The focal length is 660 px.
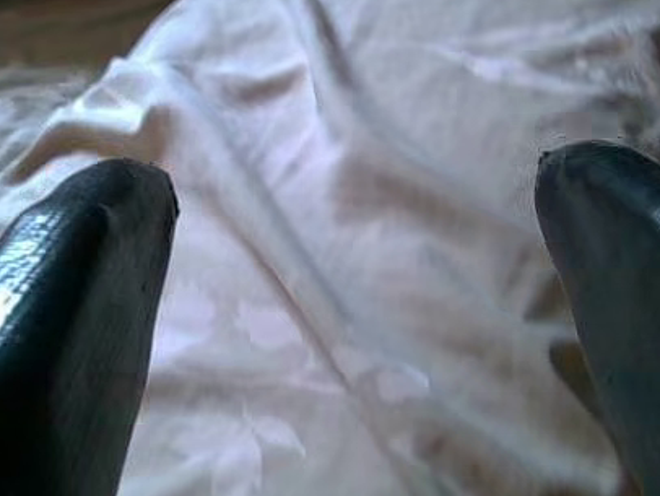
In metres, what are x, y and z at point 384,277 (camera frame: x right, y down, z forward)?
(0.023, 0.012, 0.271)

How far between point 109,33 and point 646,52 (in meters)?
0.47

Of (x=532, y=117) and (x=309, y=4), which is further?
(x=309, y=4)

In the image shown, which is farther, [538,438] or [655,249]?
[538,438]

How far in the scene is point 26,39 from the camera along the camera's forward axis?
24.11 inches

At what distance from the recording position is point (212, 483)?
9.16 inches

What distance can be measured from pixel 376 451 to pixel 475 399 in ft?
0.13

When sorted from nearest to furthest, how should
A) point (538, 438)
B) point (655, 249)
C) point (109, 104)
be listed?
point (655, 249)
point (538, 438)
point (109, 104)

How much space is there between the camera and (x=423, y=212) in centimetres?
28.6

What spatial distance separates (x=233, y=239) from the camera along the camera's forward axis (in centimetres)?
30.7

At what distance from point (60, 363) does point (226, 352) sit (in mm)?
209

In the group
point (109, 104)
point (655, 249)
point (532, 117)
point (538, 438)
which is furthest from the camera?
point (109, 104)

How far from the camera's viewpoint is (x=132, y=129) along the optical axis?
1.168 feet

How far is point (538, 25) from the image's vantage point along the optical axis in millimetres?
361

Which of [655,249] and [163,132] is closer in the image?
[655,249]

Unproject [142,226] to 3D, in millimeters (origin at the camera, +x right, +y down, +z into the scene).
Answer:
(-24, -3, 85)

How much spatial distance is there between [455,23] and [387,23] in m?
0.04

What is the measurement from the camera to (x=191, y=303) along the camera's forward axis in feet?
0.94

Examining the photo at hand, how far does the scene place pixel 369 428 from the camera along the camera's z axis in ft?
0.76

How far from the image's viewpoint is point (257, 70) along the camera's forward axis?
392 mm

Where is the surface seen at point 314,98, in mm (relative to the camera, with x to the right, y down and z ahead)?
(-8, -82, 358)

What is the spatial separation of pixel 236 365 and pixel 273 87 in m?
0.18

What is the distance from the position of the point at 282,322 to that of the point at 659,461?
208 millimetres
